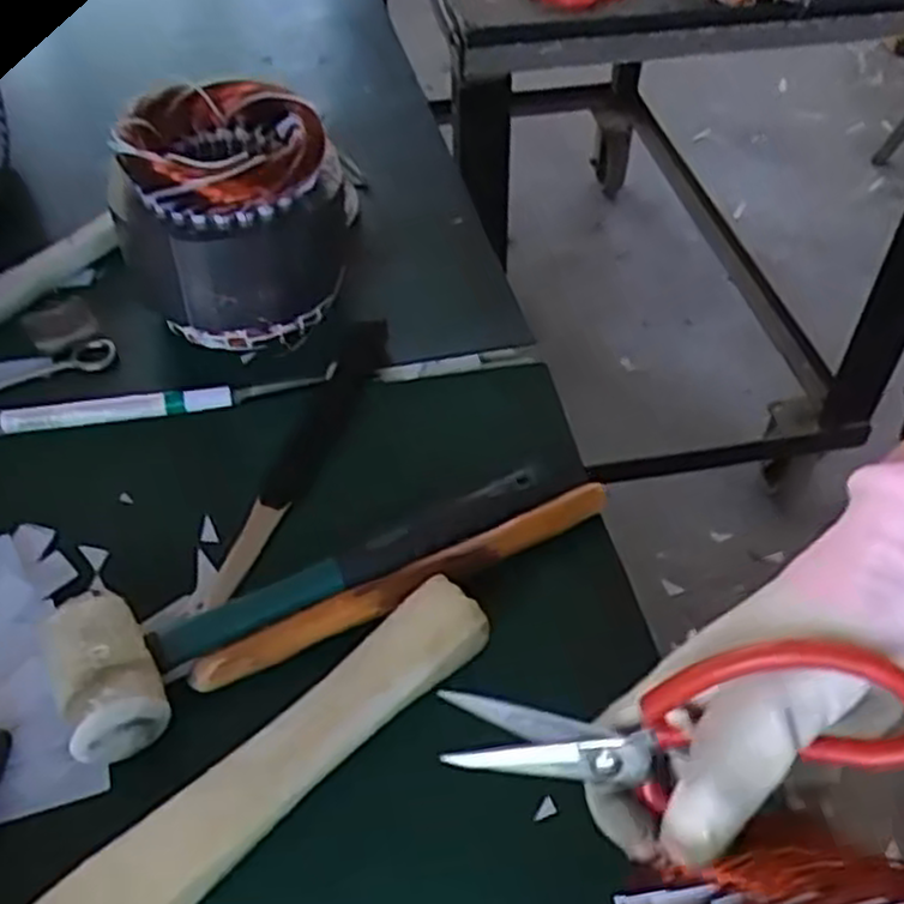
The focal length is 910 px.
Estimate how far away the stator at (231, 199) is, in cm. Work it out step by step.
Edges: (233, 78), (233, 353)
Actual size ≈ 18.4 cm
Size in pixels = 353 - 78 = 275 px
Depth = focal length · actual size / size in pixels = 910 · 18.4 / 275 = 60.9 cm
